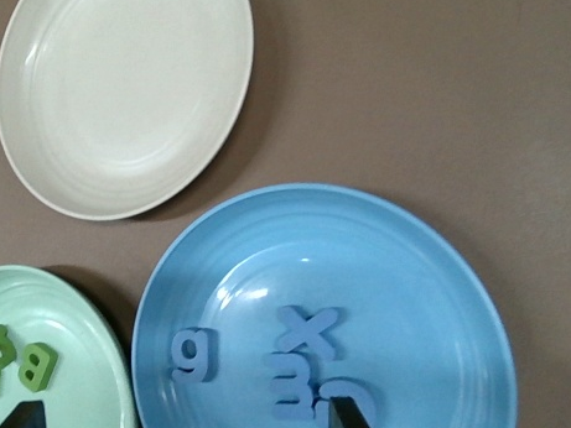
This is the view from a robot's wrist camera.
Distance from the claw tips to the cream plate at (123, 74) is estimated at ten inches.
To line the gripper up with the green plate at (92, 426), it needs to move three inches to the left.
The gripper's vertical error to the green plate at (92, 426), expressed in its own frame, is four inches down.
For the jaws to reach the blue plate at (305, 293), they need to travel two inches to the right, one inch up and four inches forward.
